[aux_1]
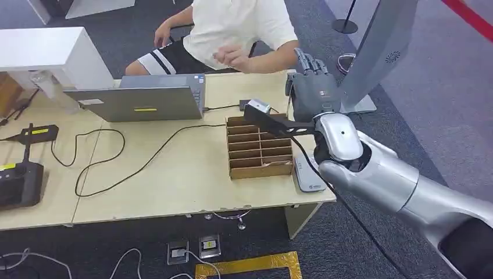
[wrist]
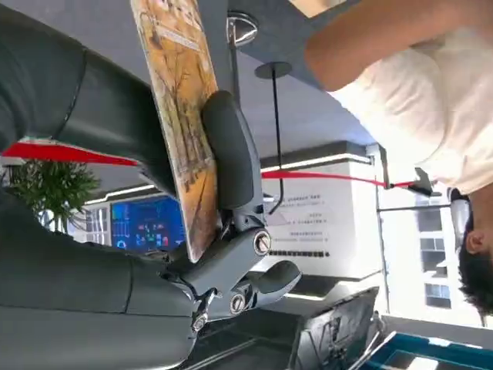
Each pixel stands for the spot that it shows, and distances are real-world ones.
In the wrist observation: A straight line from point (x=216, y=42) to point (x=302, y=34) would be 0.75m long.
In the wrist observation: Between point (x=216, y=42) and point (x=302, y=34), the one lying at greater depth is point (x=302, y=34).
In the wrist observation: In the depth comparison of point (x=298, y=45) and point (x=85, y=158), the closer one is point (x=85, y=158).
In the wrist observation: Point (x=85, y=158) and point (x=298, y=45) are 1.48m apart.
